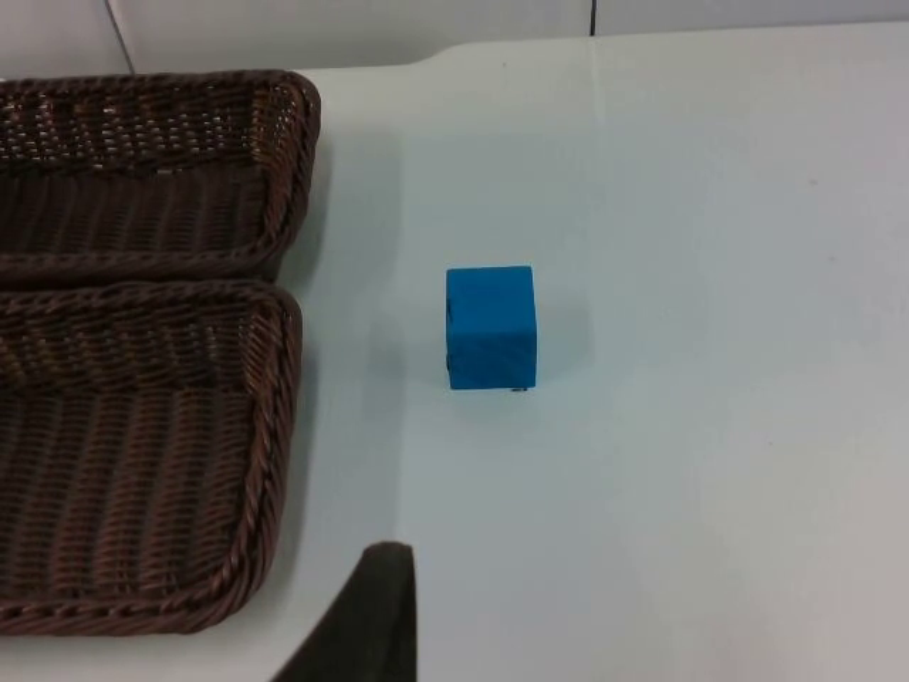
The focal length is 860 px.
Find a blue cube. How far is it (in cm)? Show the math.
Position in the image: (492, 327)
Edges: (492, 267), (492, 388)
Apparent span = 388 - 267 = 121 px
Real span: about 6.7 cm
Depth = focal length * real span / apparent span = 860 * 6.7 / 121 = 47.6 cm
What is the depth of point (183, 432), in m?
0.467
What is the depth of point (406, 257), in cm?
56.2
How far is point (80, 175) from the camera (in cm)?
61.8
